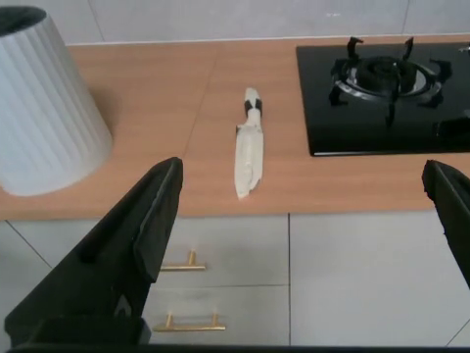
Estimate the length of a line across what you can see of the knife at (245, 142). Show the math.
Physical span ≈ 4.3 cm
Opposite edges: (236, 142), (263, 144)
Span in the image = √((263 − 236)² + (144 − 142)²) = 27 px
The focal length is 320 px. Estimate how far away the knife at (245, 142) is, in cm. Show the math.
Depth = focal length × physical span ÷ span in the image = 320 × 4.3 ÷ 27 = 51.0 cm
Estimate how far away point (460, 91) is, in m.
0.593
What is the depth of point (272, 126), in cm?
54.0
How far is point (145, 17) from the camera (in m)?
0.769
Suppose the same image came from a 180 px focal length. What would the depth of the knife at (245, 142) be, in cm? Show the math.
Depth = focal length × physical span ÷ span in the image = 180 × 4.3 ÷ 27 = 28.7 cm
